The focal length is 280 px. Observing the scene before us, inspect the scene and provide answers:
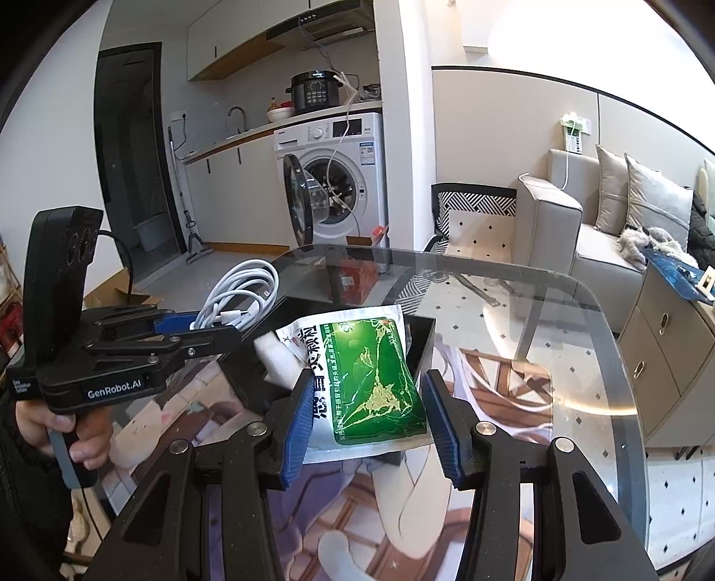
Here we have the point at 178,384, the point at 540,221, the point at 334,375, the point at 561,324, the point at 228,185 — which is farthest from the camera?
the point at 228,185

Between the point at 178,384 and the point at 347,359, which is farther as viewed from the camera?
the point at 178,384

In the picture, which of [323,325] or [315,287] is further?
[315,287]

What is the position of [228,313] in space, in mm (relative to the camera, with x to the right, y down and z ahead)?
(-105, 3, 183)

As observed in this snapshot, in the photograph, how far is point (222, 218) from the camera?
6.076ft

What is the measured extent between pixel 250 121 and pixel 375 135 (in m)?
1.543

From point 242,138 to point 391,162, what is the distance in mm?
1052

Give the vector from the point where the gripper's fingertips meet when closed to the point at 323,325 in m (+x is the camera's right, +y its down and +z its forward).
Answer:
(-0.024, -0.029, 0.004)

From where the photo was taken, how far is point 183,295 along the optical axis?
57.87 inches

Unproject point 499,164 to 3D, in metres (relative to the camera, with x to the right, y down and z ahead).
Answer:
(0.763, -0.862, 1.335)

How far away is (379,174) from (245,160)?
0.981 metres

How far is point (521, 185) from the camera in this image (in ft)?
3.713

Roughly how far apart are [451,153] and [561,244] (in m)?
0.986

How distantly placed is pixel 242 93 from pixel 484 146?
6.715 ft

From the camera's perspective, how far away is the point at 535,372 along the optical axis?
0.884 feet

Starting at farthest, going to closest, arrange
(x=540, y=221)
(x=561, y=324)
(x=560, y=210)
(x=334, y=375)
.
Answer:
(x=540, y=221) → (x=560, y=210) → (x=561, y=324) → (x=334, y=375)

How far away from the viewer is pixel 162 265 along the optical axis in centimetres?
184.0

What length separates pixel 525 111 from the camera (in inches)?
42.20

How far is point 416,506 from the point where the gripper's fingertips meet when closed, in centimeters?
12.9

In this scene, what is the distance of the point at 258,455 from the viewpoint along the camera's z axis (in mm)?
66

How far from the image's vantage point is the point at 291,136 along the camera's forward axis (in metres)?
1.165

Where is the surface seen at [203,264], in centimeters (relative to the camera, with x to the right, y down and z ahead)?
(-132.2, -35.5, 185.6)

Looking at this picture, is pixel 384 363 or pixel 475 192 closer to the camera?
pixel 384 363

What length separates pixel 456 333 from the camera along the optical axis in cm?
37.9

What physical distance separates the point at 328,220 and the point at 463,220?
0.857 metres

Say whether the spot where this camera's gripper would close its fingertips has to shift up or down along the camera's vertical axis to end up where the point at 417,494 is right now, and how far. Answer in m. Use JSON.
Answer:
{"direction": "down", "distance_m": 0.111}

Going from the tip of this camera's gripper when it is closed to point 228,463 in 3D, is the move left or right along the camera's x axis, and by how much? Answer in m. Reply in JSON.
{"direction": "left", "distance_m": 0.039}
